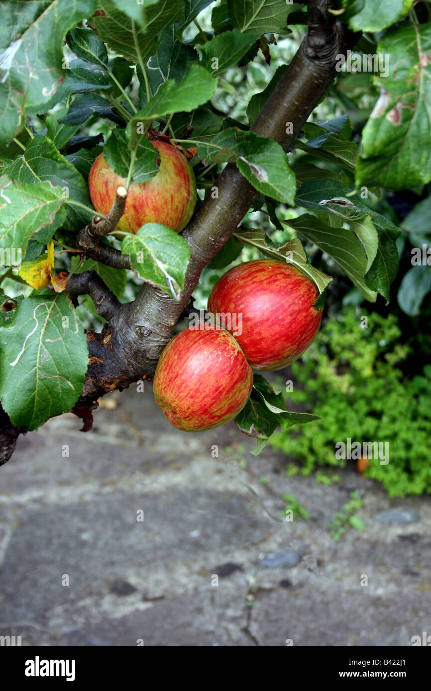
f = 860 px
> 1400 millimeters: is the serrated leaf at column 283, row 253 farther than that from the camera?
Nope.
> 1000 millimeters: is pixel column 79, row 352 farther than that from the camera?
Nope.
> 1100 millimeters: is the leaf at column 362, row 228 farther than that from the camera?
Nope.
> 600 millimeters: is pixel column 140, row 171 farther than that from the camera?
Nope.
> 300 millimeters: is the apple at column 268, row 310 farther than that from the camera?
Yep.
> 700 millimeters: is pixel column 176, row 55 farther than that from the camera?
Nope.
